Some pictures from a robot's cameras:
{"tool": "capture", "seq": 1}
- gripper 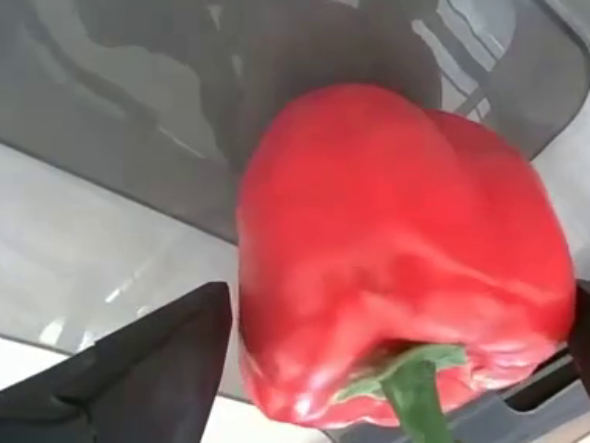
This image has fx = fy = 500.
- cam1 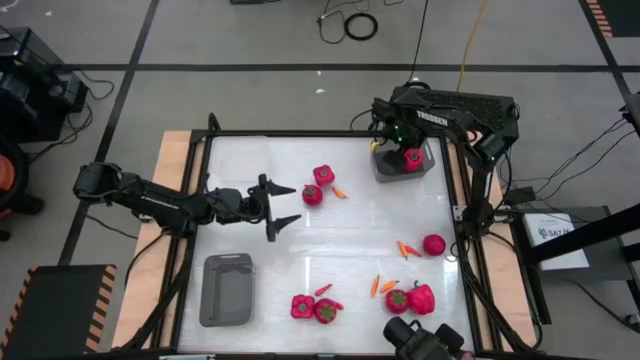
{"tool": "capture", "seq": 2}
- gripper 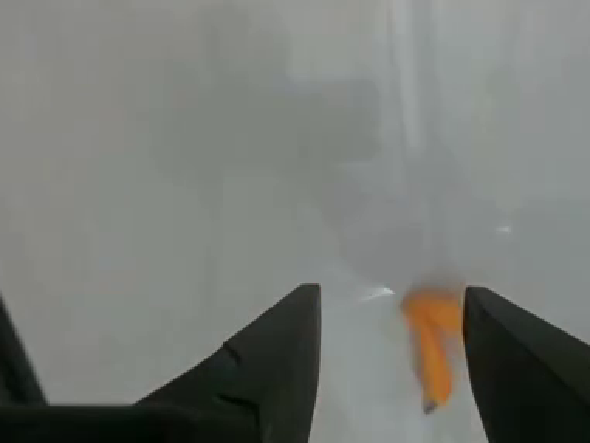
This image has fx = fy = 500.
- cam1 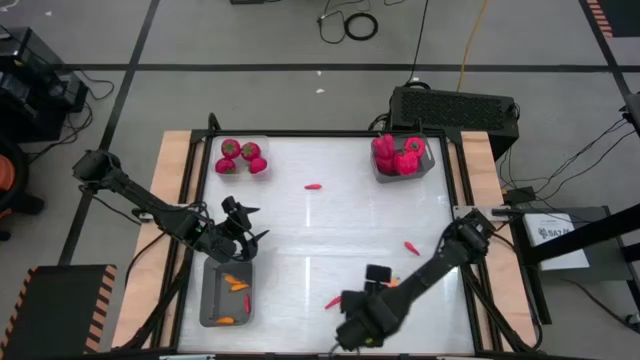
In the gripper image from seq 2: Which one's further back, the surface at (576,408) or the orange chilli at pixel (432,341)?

The orange chilli at pixel (432,341).

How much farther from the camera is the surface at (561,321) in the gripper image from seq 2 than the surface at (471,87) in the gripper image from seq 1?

8.6 cm.

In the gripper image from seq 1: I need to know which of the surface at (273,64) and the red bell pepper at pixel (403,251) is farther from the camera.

The surface at (273,64).

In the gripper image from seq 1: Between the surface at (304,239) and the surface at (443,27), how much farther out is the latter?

Approximately 4.7 cm.

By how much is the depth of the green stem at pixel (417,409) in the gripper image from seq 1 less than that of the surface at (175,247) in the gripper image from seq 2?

11.1 cm.

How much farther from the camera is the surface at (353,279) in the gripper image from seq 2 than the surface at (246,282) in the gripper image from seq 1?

11.9 cm.

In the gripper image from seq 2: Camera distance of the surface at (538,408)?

Approximately 7.1 cm.

